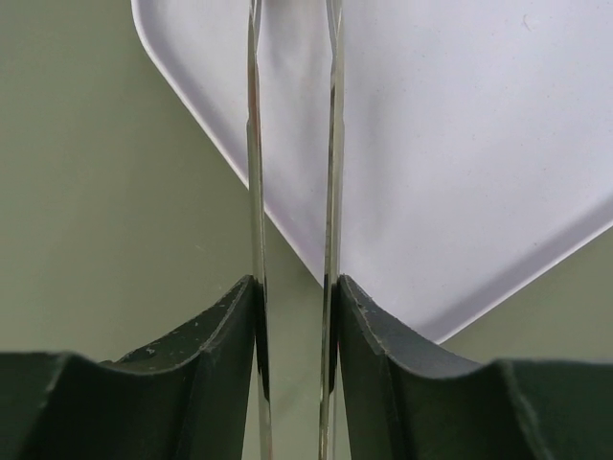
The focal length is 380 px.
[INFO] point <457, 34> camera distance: 7 inches
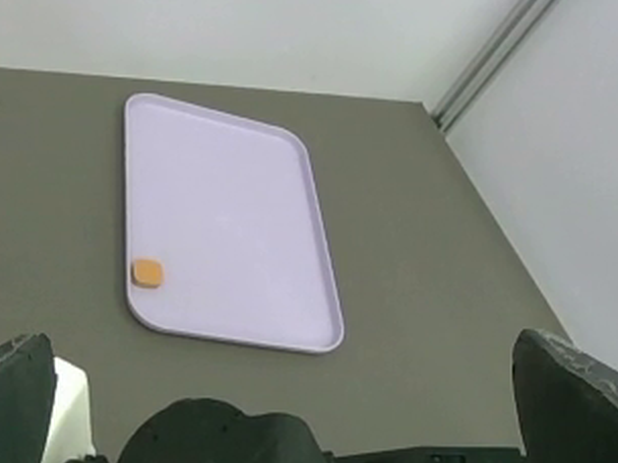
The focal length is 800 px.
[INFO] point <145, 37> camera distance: 34 inches
